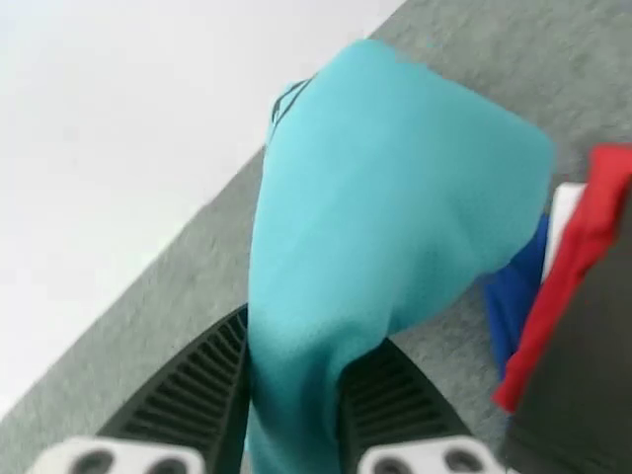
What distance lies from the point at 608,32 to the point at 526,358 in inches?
9.79

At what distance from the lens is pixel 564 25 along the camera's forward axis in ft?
1.113

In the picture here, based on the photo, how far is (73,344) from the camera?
42.4 centimetres

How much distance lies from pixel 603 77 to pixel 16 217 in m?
0.433

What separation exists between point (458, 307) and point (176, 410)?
9.39 inches

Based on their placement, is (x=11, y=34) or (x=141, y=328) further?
(x=141, y=328)

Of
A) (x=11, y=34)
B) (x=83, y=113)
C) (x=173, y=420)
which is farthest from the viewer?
(x=83, y=113)

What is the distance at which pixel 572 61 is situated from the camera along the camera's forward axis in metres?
0.325

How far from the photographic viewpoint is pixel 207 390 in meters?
0.092

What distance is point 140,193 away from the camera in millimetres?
375

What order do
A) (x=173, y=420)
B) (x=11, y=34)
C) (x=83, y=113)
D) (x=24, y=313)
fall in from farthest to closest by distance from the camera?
(x=24, y=313) > (x=83, y=113) > (x=11, y=34) > (x=173, y=420)

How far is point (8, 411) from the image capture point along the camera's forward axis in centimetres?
43.3

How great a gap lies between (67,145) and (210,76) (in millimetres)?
117

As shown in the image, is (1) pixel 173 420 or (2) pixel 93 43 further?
(2) pixel 93 43

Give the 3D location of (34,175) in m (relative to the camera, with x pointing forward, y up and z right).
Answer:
(0.319, 0.044, -0.209)

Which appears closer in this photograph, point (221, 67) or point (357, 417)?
point (357, 417)

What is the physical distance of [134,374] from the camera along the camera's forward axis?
390 millimetres

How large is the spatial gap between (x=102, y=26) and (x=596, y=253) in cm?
32.7

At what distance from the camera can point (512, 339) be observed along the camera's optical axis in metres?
0.261

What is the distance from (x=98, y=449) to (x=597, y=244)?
9.77 inches

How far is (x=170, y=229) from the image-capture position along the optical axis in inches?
16.24

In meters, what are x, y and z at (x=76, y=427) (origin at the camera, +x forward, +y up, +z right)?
(0.394, -0.168, -0.221)

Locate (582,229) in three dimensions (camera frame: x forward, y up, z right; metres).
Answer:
(0.250, 0.004, 0.143)
